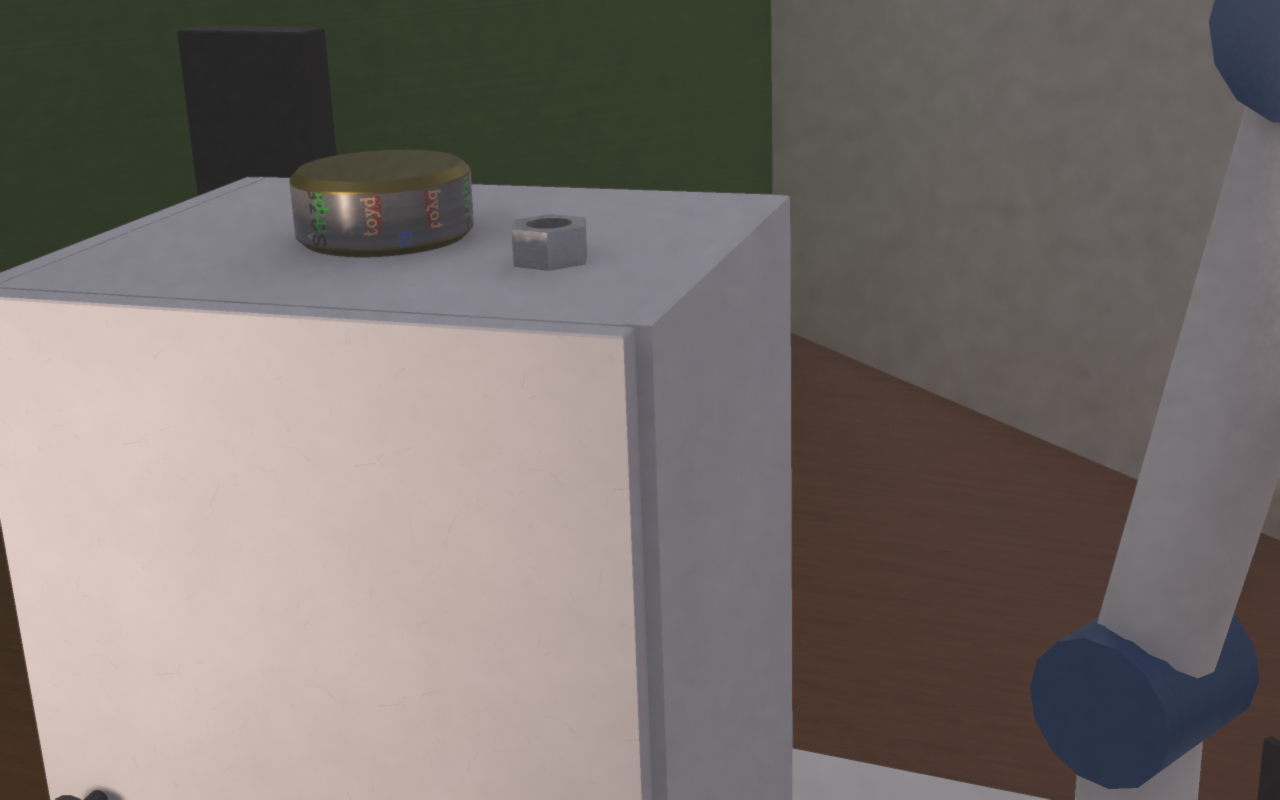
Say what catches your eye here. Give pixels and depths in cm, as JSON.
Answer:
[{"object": "nut", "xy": [549, 242], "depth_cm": 71.1}]

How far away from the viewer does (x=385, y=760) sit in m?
0.722

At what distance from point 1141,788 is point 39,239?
359.0 centimetres

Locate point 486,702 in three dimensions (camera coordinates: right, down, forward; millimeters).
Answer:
(-65, 128, 694)

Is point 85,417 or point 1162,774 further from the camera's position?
point 1162,774

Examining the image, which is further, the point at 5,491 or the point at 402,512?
the point at 5,491

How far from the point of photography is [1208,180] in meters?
3.531

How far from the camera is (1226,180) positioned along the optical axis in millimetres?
847

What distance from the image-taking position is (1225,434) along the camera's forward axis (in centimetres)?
87.3

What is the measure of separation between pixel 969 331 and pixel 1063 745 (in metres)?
3.436

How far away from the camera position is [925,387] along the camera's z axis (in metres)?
4.558

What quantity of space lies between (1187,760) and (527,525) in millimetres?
515

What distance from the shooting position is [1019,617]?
3249mm

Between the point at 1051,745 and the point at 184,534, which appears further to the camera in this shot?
the point at 1051,745

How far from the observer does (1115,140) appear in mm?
3749

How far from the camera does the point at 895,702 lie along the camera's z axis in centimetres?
295.4

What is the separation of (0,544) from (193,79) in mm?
1215

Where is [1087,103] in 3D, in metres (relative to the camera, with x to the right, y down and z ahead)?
(1.041, -0.690, 3.804)
